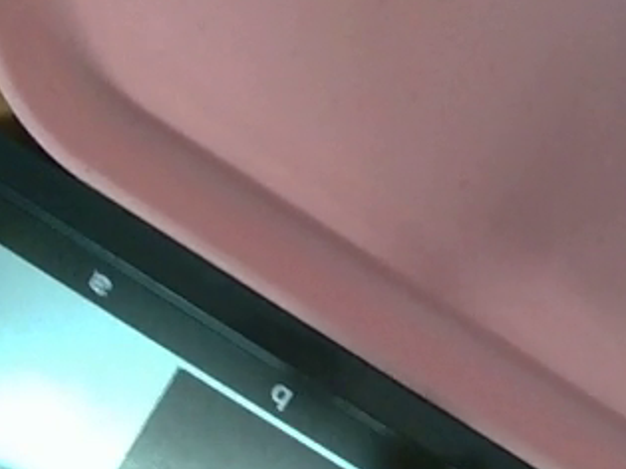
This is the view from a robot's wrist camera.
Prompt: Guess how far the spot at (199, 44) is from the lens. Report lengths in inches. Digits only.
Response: 4.9

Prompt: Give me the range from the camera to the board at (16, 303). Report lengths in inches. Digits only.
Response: 4.8

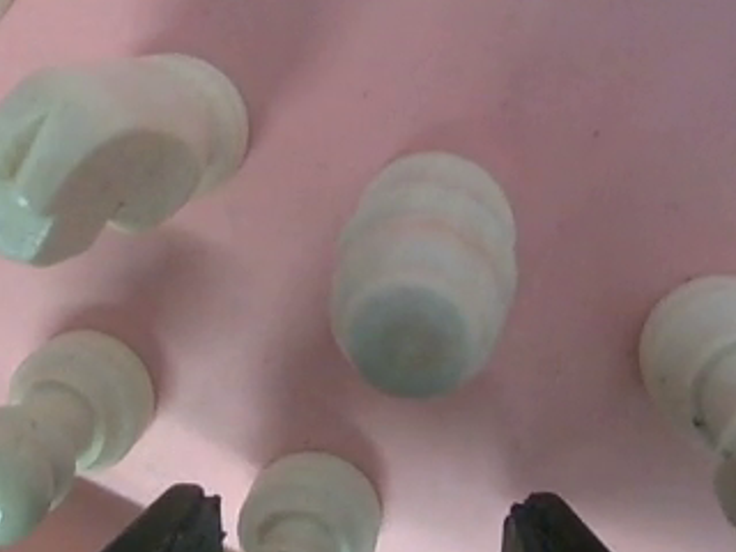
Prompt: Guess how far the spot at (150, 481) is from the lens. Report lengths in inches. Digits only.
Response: 4.4

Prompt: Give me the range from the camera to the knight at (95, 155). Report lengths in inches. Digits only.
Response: 2.6

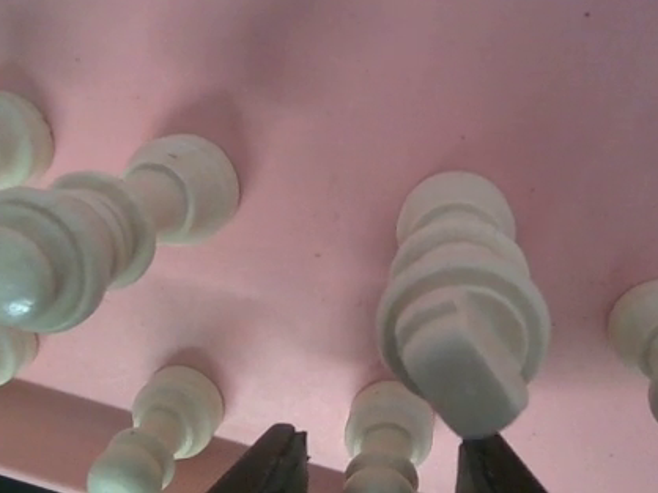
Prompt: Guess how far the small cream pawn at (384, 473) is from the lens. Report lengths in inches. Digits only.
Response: 3.6

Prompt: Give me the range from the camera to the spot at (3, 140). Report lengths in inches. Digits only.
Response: 4.0

